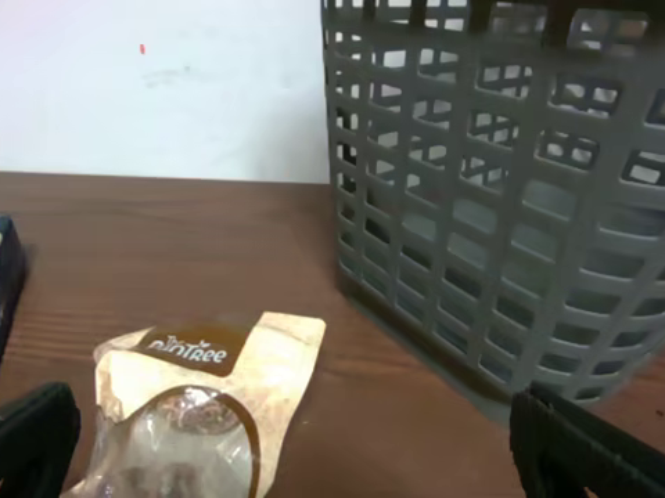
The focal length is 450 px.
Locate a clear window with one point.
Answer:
(200, 407)

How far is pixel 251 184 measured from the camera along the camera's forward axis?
0.61m

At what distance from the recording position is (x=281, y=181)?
0.62 meters

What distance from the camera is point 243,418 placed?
0.25m

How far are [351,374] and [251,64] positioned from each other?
1.311ft

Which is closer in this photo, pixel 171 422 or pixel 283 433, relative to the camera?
pixel 171 422

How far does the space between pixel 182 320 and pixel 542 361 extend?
262 millimetres

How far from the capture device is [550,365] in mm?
265

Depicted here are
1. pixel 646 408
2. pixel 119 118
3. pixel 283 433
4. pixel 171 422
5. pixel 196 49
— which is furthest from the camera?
pixel 119 118

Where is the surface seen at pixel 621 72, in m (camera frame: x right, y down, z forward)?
(0.101, -0.062, 0.167)

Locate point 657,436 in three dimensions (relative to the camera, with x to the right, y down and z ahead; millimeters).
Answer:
(208, 121, 307)

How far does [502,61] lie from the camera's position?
0.19 meters

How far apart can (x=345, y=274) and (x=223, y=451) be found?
7.23 inches

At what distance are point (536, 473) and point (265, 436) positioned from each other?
19.6cm

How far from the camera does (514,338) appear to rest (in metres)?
0.26

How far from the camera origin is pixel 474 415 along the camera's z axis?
307 millimetres

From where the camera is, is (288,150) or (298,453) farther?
(288,150)

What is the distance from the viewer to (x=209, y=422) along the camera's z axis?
24.8 centimetres
